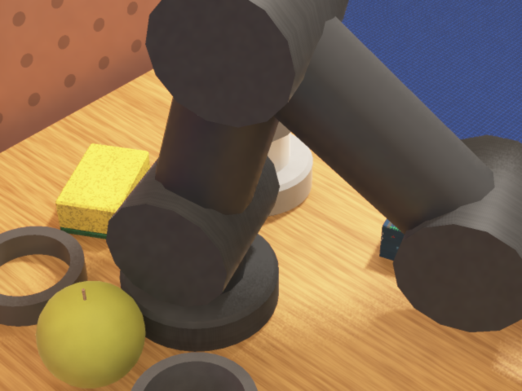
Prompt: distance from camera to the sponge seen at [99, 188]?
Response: About 90.7 centimeters.

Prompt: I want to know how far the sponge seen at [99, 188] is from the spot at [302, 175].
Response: About 18.7 centimeters.

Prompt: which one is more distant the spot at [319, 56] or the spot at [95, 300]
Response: The spot at [95, 300].

